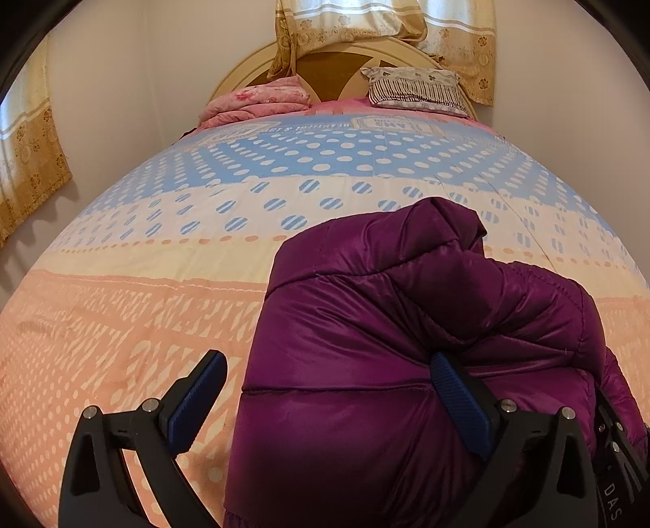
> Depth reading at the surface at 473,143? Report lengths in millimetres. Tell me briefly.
Roughly 566 mm from the viewpoint.
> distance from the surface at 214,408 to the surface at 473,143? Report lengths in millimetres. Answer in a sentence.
I'd say 822 mm.
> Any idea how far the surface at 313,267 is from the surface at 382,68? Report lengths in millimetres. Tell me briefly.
Looks like 1613 mm.
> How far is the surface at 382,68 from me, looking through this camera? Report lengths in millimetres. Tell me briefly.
Roughly 1065 mm from the viewpoint.
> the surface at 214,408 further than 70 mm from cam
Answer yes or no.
yes
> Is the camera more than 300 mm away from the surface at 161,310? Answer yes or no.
no
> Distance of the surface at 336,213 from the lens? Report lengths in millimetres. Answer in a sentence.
It's roughly 289 mm from the lens.
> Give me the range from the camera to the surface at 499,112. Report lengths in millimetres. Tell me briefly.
1131 mm from the camera.
